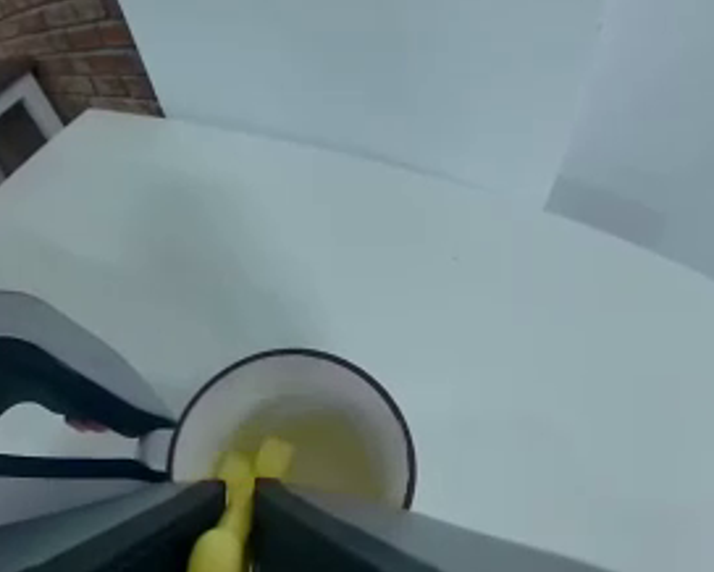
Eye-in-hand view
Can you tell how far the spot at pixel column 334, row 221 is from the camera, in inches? 11.8 in
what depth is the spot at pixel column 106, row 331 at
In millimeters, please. 247 mm
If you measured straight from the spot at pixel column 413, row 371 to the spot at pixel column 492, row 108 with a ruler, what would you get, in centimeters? 17.8 cm
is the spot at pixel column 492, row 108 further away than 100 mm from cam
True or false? true
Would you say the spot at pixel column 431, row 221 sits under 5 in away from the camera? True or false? false
